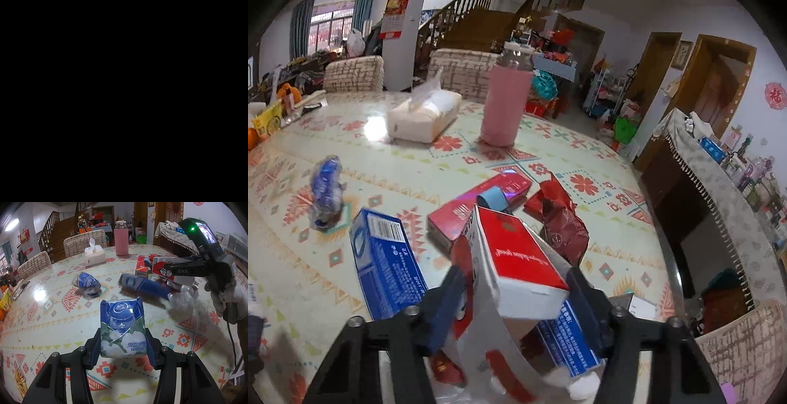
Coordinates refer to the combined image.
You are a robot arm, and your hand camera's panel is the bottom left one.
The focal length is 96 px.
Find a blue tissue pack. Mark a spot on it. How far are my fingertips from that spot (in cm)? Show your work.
Where the fingertips would meet: pixel (123, 330), depth ≈ 13.1 cm
Blue tissue pack: pixel (122, 328), depth ≈ 10.1 cm
Forward = object depth - fingertip depth = 10.1 - 13.1 = -3.0 cm
Right of the fingertips ≈ -0.1 cm
Down from the fingertips ≈ -1.0 cm
Distance = √(forward² + right² + down²) = √((-3.0)² + (-0.1)² + (-1.0)²) = 3.2 cm
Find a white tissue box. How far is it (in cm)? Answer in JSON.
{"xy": [94, 255], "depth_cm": 35.4}
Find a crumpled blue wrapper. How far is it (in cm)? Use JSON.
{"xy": [86, 283], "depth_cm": 24.8}
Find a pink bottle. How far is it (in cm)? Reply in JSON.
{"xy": [121, 239], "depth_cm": 37.3}
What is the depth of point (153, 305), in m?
0.233
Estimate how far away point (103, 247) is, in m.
0.774
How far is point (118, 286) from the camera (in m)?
0.282
